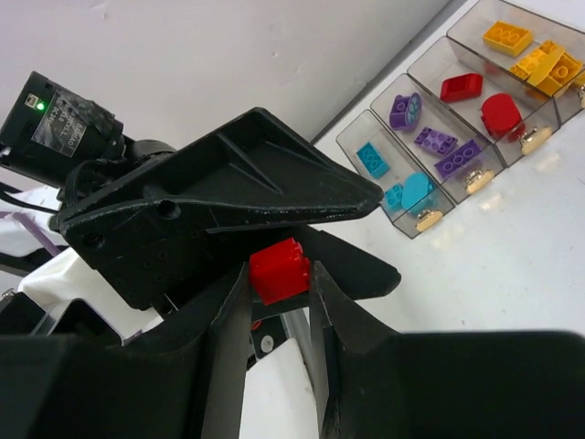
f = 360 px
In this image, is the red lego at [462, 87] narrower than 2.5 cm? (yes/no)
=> No
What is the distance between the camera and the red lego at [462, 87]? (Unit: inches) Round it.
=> 22 in
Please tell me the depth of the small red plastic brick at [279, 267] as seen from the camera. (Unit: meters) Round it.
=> 0.14 m
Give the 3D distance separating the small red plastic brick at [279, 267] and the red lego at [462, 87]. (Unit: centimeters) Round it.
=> 54 cm
